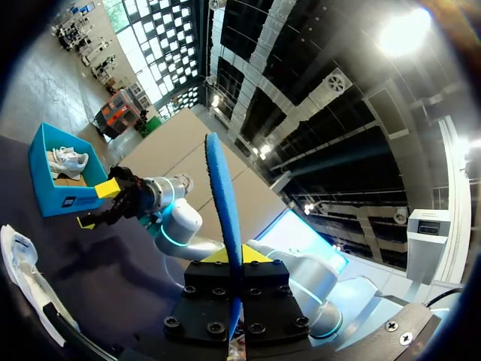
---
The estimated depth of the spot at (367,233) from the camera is 4.80 m.
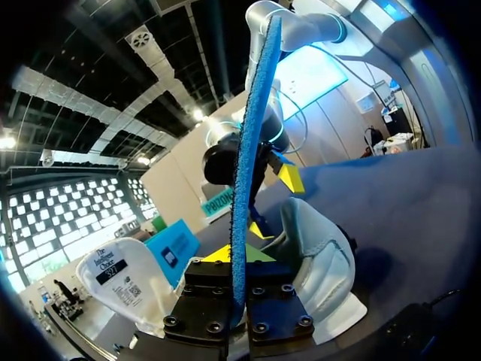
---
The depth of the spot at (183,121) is 7.13 m.
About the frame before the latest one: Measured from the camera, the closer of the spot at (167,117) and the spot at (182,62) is the spot at (182,62).
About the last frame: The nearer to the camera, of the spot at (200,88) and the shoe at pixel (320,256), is the shoe at pixel (320,256).
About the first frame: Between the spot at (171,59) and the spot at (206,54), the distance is 1.60 m.
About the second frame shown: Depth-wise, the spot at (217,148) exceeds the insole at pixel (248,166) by 0.19 m.
